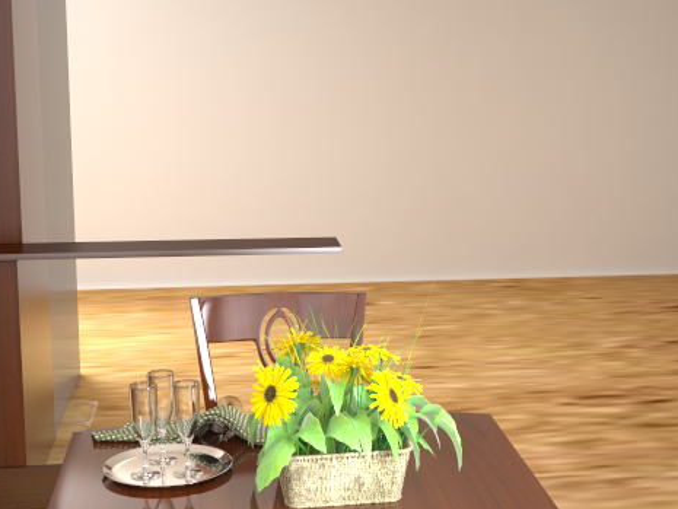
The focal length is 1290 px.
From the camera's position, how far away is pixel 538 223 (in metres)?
7.59

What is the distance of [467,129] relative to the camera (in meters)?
7.45

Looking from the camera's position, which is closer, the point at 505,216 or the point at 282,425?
the point at 282,425

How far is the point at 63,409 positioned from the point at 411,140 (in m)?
3.13

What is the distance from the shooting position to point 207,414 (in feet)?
7.22

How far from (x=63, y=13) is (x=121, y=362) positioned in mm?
1533

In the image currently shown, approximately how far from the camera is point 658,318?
650 cm

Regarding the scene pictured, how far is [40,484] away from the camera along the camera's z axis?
3.98 meters

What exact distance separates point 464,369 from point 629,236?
2490mm

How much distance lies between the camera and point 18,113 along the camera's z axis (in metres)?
3.95

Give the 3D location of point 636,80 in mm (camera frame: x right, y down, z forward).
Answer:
(1756, -1026, 7491)

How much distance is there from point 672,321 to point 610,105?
1.63 m

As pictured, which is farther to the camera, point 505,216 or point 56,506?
point 505,216

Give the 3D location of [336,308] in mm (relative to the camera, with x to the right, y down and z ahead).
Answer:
(-4, 105, 2519)

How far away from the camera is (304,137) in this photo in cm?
737

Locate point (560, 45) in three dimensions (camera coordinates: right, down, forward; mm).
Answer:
(1289, -1214, 7412)

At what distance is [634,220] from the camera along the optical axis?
764 centimetres

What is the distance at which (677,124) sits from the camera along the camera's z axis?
298 inches

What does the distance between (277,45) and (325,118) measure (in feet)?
1.60

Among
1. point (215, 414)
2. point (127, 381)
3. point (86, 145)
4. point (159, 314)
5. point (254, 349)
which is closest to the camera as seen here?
point (215, 414)

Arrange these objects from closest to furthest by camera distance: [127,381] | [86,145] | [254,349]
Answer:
[127,381] < [254,349] < [86,145]

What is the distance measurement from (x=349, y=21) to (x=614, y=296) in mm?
2145

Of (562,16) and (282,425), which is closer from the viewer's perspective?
(282,425)
